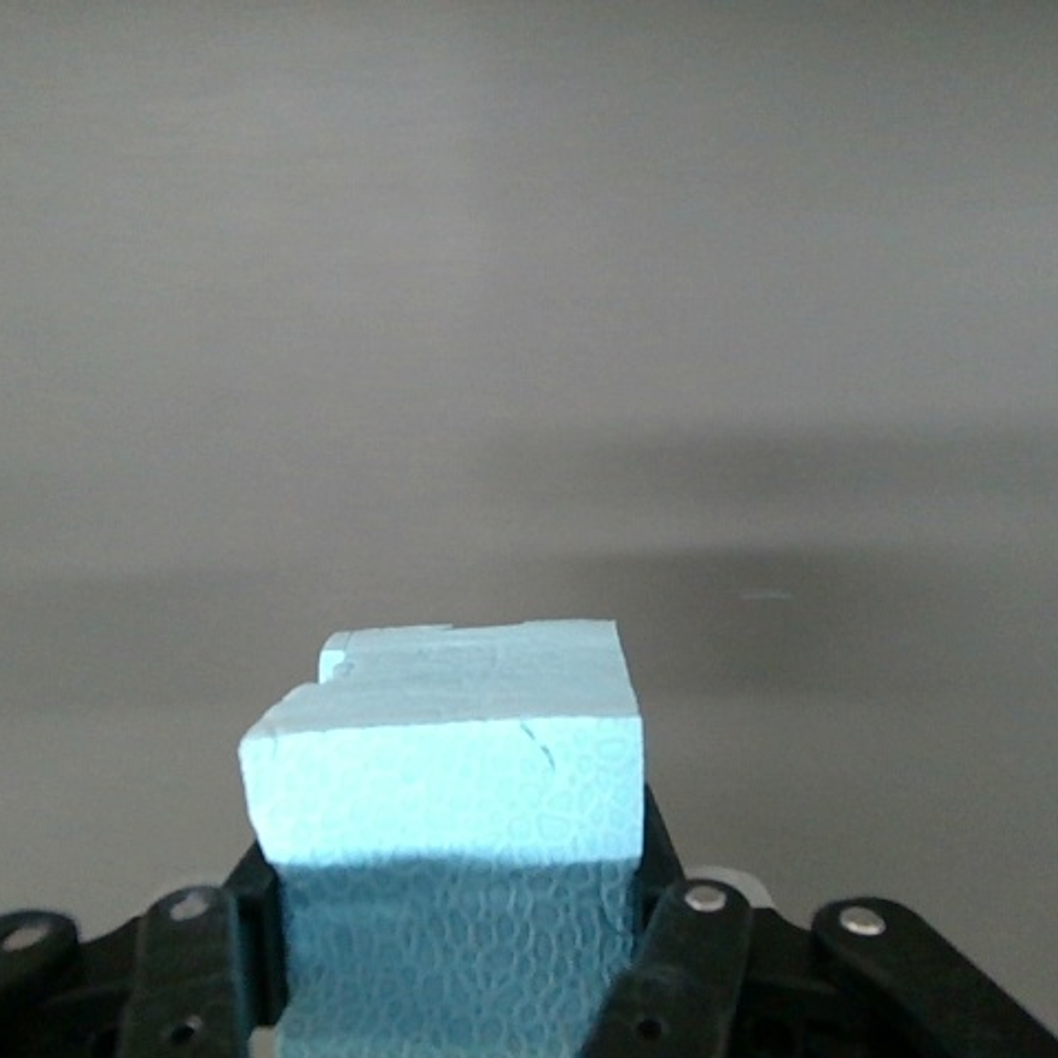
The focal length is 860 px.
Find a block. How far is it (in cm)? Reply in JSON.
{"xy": [444, 792], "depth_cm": 12.7}
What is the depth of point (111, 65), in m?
0.332
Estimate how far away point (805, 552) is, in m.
0.374
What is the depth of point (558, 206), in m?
0.340
